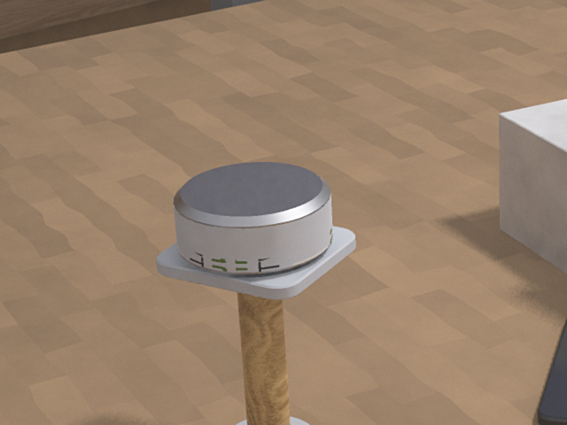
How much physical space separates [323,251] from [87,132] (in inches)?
24.64

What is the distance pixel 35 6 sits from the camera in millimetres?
4123

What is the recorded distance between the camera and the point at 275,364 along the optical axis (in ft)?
3.036

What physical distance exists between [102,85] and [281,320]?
716 millimetres

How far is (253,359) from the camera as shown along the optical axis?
0.923 metres

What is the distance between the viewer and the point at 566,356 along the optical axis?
102.6cm

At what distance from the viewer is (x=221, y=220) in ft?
2.819

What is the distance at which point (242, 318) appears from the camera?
91.8 cm

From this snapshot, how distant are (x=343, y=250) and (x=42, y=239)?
1.370ft

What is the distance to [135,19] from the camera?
4184 millimetres

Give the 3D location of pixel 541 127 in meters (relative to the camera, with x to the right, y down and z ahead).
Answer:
(0.181, -0.059, 1.159)

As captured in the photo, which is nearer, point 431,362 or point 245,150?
point 431,362

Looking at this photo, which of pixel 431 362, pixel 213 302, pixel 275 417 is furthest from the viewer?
pixel 213 302

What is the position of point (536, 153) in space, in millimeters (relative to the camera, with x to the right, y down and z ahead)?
(176, -41, 1154)

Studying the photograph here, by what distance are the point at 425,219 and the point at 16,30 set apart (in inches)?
117.86

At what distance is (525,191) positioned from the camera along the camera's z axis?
1.180 m

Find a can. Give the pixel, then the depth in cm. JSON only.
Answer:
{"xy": [253, 219], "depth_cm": 85.7}

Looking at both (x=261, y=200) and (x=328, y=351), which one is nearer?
(x=261, y=200)
